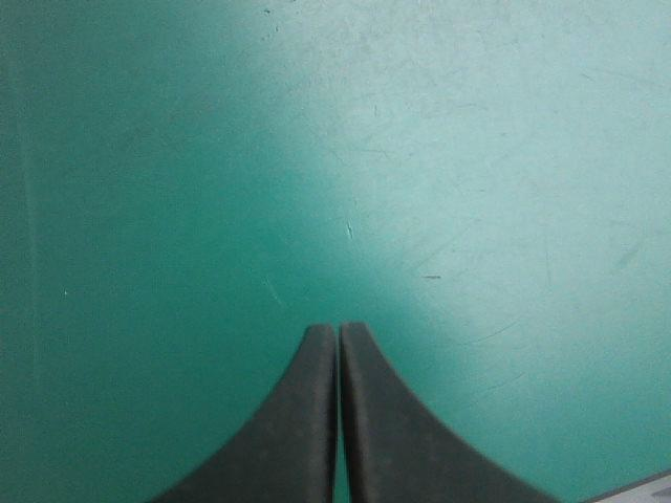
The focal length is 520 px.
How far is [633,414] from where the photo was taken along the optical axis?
0.856 ft

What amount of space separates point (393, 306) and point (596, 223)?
0.376 feet

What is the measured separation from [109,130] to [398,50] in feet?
0.589

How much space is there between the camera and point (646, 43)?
282mm

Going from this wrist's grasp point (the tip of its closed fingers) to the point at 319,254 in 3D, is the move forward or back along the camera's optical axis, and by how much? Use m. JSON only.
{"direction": "forward", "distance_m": 0.171}

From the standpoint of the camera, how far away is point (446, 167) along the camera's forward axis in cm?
28.8

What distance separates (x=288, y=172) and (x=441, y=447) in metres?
0.241

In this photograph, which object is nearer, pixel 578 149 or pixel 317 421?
pixel 317 421

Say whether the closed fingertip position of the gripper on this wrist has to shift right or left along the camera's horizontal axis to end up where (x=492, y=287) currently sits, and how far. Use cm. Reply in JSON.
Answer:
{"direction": "right", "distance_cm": 8.4}

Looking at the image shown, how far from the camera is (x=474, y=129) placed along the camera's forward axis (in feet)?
0.947

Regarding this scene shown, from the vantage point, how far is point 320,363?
9.6 centimetres

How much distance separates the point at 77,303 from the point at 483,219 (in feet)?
0.779

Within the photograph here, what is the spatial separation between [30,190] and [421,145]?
23.6 cm

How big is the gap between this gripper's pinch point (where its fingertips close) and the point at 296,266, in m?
0.173

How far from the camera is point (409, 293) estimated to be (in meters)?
0.282

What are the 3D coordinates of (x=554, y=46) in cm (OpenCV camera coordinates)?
(12.3, -9.9, 28.8)

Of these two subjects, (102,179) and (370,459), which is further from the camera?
(102,179)

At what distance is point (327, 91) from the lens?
302mm

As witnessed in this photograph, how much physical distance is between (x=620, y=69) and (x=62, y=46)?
32.8 centimetres

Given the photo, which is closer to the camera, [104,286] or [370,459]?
[370,459]

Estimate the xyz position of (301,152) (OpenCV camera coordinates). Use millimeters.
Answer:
(-17, -43, 300)

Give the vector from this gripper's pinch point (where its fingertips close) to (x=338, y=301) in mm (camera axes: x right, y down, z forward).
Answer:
(2, 10, 166)

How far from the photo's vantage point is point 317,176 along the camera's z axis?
0.973 ft

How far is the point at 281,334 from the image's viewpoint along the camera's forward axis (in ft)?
0.944

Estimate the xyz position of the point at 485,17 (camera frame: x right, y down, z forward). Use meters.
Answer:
(0.087, -0.118, 0.295)
